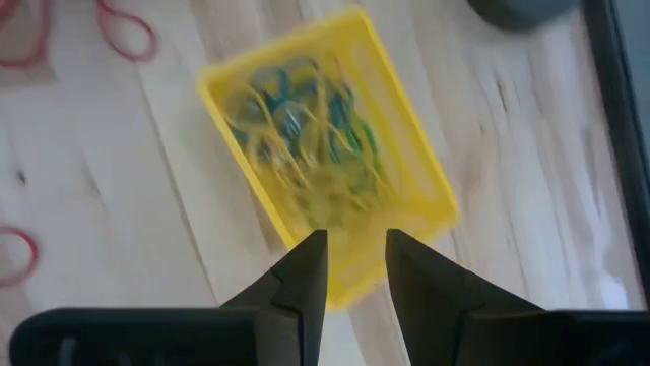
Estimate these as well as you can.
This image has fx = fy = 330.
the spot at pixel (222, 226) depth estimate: 22.8 cm.
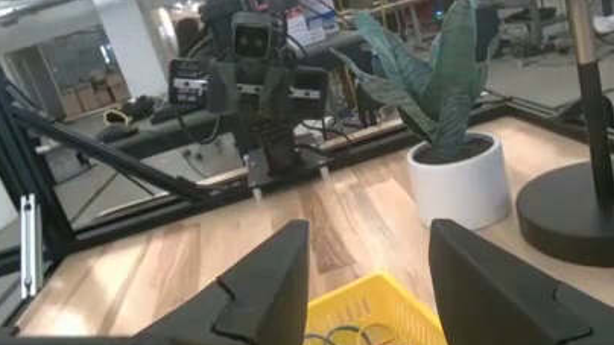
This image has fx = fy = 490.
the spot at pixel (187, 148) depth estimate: 128.6 cm.
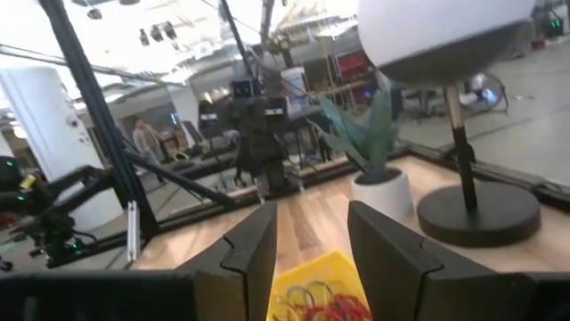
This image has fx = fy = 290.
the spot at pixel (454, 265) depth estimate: 6.1 cm.
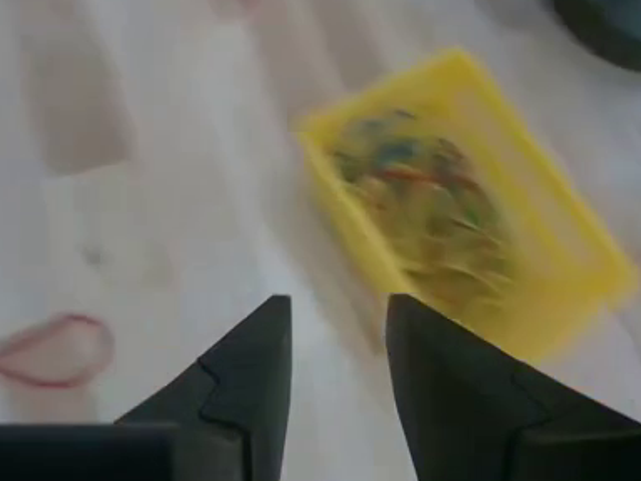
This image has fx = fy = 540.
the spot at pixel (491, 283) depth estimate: 31.7 cm.
